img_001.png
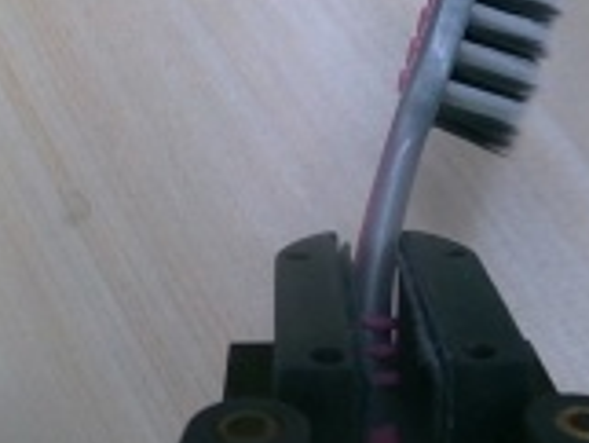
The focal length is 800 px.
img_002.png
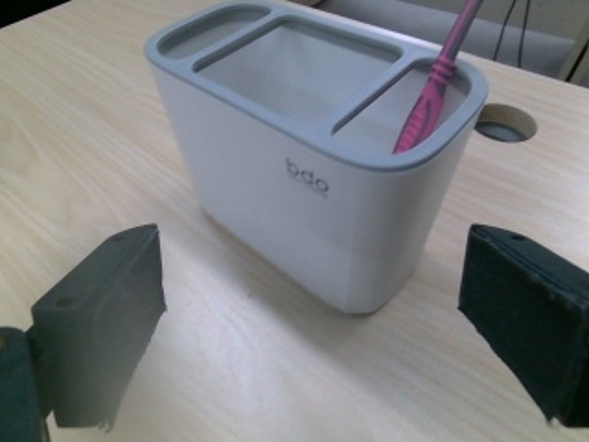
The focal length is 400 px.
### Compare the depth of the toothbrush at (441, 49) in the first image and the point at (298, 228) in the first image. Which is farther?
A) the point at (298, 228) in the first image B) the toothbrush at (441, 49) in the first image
A)

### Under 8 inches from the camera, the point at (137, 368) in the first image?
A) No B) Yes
B)

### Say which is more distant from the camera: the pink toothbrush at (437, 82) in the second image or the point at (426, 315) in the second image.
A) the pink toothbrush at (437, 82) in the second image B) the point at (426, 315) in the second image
B)

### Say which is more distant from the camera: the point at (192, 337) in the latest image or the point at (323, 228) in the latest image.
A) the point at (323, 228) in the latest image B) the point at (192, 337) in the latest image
B)

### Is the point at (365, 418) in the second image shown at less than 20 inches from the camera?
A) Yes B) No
A)

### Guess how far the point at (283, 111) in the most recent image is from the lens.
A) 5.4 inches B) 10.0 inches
B)

